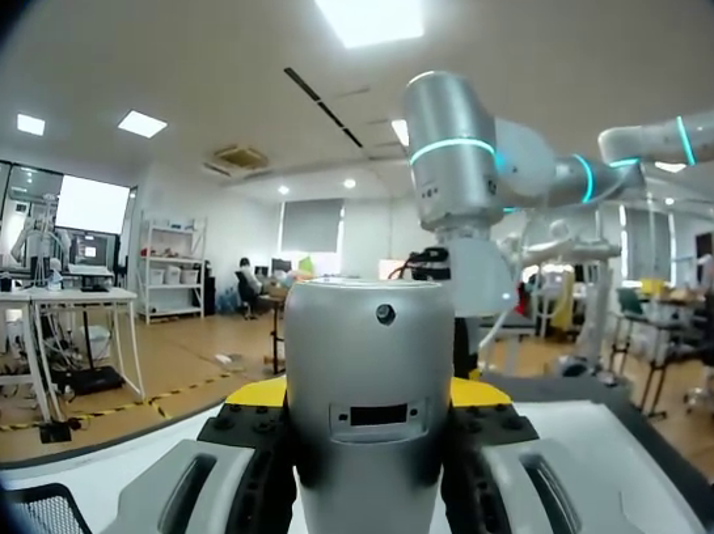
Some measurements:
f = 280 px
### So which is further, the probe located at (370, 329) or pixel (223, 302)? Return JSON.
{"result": "pixel (223, 302)"}

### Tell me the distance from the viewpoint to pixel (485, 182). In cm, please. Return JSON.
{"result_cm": 24.6}

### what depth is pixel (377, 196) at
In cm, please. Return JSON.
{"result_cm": 499.6}

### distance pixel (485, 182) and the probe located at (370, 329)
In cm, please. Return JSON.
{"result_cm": 23.9}

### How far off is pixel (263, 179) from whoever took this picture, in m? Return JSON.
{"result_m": 4.537}

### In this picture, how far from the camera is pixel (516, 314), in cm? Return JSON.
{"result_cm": 151.4}

